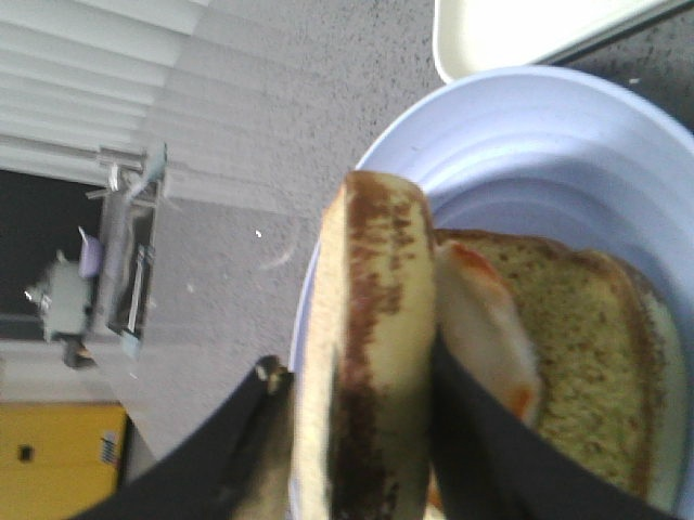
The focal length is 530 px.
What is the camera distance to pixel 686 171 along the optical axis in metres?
0.119

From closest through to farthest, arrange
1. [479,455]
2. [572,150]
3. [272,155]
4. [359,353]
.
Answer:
[479,455]
[359,353]
[572,150]
[272,155]

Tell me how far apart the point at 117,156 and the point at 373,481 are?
3.795 ft

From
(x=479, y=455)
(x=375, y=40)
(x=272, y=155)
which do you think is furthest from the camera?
(x=272, y=155)

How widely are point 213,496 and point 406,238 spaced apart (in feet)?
0.193

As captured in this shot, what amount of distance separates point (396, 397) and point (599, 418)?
2.54 inches

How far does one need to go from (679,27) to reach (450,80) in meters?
0.088

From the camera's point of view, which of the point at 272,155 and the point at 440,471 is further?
the point at 272,155

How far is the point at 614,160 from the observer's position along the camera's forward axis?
0.145 meters

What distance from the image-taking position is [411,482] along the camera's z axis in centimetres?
10.0

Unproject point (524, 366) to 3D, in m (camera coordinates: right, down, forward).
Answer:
(0.048, 0.032, 0.144)

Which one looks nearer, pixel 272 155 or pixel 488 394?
pixel 488 394

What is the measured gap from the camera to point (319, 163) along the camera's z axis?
13.94 inches

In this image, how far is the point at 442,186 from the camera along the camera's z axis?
0.740ft

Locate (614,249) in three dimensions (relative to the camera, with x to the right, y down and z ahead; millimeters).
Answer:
(81, 1, 162)

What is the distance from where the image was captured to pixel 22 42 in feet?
3.148

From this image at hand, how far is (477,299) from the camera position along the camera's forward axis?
143 mm

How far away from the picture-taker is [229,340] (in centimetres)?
46.3

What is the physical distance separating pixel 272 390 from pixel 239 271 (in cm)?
37.6

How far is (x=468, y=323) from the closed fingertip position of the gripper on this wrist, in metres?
0.041

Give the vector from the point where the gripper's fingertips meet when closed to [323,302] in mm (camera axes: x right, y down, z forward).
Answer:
(-8, -19, 9)

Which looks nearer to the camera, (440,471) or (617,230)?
(440,471)

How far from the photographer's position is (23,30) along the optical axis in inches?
36.27

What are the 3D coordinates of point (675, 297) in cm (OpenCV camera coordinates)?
(8.9, 1.3, 14.5)

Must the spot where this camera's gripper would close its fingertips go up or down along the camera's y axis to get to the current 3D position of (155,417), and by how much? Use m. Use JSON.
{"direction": "down", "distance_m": 0.180}

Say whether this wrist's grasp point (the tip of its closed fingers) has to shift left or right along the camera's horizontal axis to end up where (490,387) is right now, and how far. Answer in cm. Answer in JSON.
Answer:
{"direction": "right", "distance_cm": 3.6}

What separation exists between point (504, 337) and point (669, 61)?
9.2 centimetres
